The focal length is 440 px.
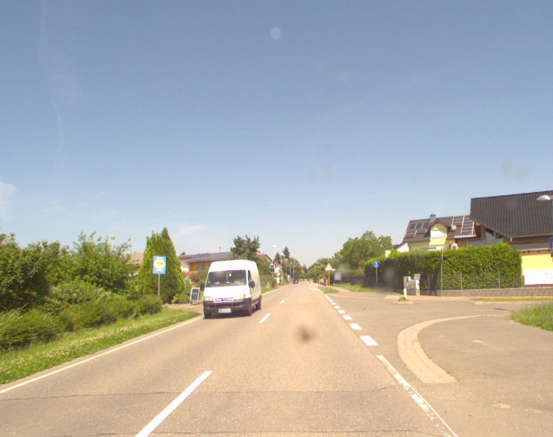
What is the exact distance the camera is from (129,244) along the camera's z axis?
1929 centimetres

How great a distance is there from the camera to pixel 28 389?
21.5 ft

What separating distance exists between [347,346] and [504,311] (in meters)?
12.2

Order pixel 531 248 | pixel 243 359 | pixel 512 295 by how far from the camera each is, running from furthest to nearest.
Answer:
1. pixel 531 248
2. pixel 512 295
3. pixel 243 359

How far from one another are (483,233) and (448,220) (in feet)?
117

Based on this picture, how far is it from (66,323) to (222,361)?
748cm

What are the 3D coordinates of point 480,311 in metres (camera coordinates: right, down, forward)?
(8.85, 3.93, 18.33)

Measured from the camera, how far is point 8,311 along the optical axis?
12230 millimetres

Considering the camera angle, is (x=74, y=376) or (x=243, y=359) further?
(x=243, y=359)

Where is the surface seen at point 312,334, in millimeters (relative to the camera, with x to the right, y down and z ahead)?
(967, 3063, 11480)

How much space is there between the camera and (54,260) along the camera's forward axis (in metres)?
12.4

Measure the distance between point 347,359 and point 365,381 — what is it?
1.71 meters

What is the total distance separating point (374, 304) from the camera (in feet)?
76.7

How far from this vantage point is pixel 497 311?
18.3 metres

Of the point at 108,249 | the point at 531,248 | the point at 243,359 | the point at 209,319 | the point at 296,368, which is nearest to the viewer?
the point at 296,368

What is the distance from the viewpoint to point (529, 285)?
1140 inches

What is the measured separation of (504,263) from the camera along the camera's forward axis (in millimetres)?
29314

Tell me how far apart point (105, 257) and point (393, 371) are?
15.0 metres

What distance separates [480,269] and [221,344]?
79.3 feet

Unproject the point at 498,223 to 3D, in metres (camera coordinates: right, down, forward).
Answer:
(18.49, 0.39, 36.17)

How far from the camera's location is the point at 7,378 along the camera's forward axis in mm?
7407

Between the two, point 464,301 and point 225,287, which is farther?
point 464,301

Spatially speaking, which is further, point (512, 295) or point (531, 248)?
point (531, 248)
